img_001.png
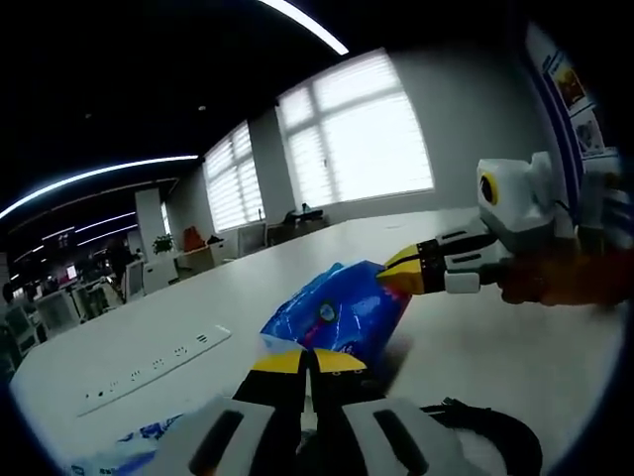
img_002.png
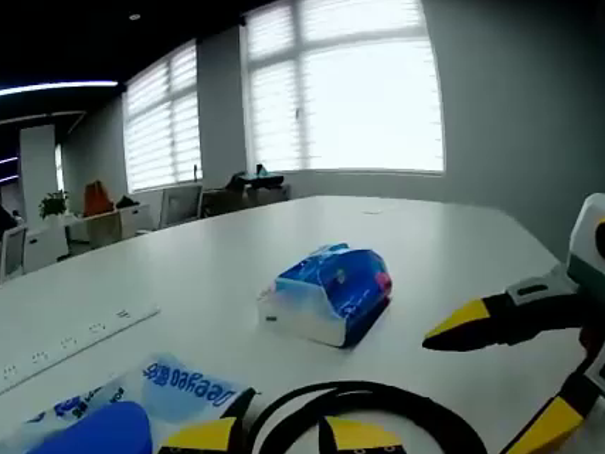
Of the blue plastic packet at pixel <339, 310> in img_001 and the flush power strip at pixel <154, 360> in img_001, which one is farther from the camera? The flush power strip.
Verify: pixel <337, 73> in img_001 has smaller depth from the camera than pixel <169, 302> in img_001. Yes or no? No.
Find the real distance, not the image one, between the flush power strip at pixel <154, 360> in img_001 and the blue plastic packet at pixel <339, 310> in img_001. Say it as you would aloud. Twenty-nine centimetres.
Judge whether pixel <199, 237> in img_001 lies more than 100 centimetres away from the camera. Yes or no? Yes.
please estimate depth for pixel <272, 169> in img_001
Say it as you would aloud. Two hundred seventy-six centimetres.
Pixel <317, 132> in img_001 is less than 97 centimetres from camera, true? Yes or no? No.
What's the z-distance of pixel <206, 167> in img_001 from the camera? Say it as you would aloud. Three hundred eighty-four centimetres.
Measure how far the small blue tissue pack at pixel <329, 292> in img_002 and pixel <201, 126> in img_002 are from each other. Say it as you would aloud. Three hundred ten centimetres.
